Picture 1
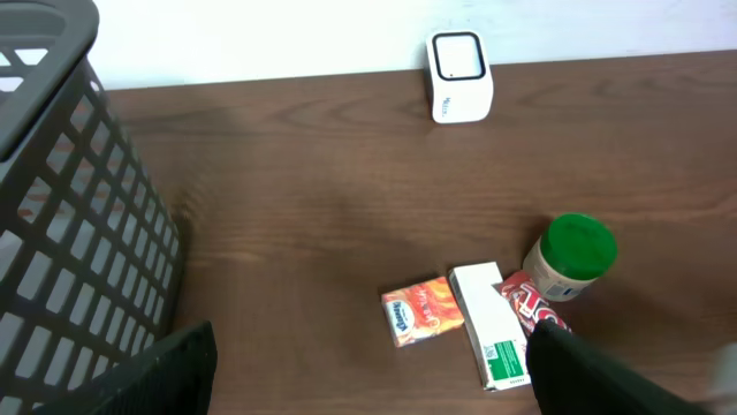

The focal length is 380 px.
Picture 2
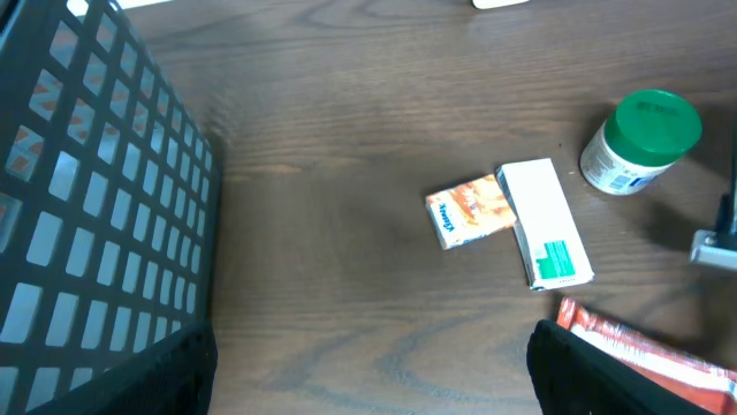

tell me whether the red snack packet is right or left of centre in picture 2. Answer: Right.
